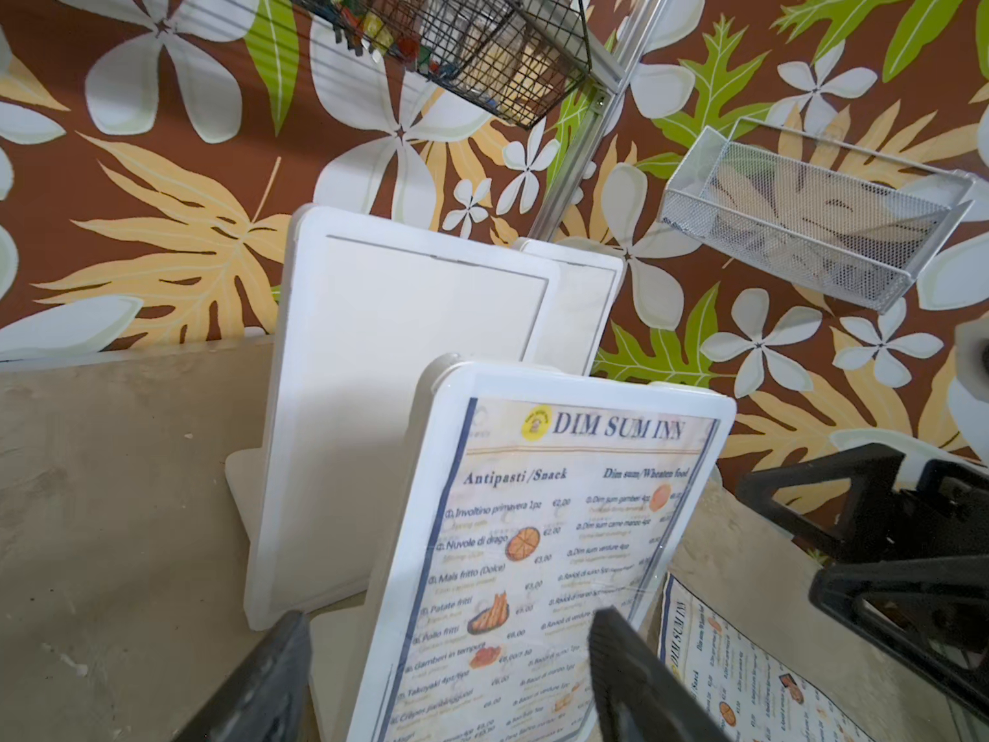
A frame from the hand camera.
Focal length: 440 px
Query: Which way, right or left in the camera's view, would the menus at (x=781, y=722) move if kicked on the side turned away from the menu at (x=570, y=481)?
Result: left
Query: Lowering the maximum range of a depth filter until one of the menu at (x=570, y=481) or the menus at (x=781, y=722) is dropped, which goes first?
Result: the menus
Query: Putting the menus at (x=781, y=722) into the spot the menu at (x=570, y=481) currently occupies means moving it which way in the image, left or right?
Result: left
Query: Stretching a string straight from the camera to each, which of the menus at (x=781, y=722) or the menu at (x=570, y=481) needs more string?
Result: the menus
